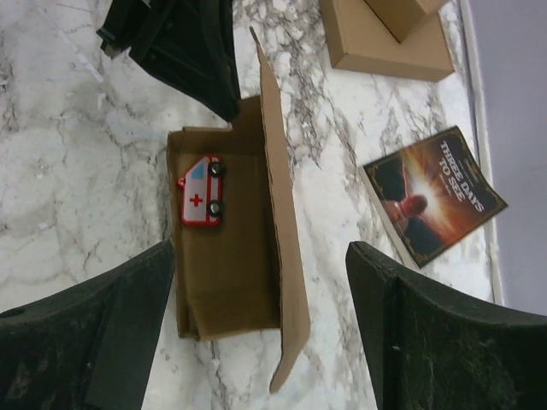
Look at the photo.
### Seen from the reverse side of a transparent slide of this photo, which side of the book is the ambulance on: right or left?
right

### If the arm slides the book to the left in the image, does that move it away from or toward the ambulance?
toward

